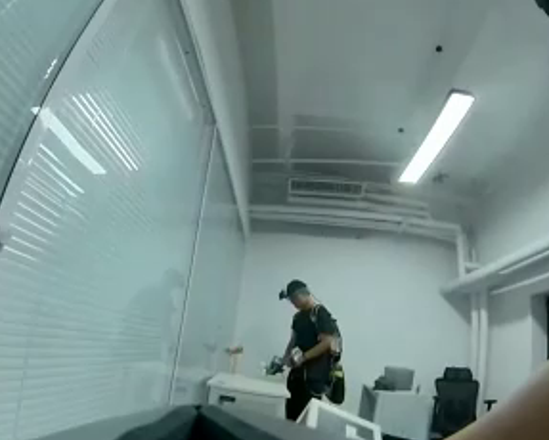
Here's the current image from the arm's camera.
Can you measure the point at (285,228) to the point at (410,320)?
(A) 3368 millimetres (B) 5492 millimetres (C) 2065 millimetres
(C) 2065 millimetres

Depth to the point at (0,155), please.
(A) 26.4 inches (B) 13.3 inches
(B) 13.3 inches

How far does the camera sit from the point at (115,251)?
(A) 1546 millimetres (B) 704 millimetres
(B) 704 millimetres

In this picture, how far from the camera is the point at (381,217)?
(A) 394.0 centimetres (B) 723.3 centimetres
(A) 394.0 centimetres

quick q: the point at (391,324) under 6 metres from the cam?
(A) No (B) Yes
(B) Yes

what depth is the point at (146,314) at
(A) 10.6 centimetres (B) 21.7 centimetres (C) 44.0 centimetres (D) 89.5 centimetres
(D) 89.5 centimetres

